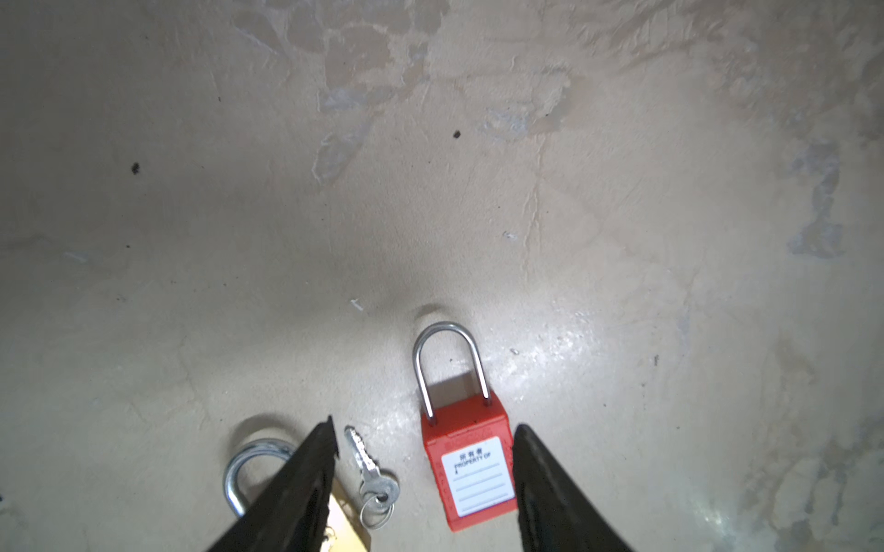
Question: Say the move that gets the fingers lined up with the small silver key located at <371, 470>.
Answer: 1.0 inches to the left / 2.5 inches down.

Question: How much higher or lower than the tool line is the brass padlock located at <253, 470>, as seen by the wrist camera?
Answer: 2.4 inches down.

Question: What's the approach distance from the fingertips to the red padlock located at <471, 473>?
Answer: 0.9 inches.

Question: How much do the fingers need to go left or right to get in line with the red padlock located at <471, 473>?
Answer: 0.9 inches to the right.

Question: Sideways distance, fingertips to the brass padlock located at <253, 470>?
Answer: 3.2 inches to the left.

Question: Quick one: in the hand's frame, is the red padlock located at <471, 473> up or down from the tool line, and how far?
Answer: 2.0 inches down.

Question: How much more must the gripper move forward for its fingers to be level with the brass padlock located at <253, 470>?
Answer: 1.3 inches.

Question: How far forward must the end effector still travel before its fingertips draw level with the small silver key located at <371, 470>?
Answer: 1.3 inches.

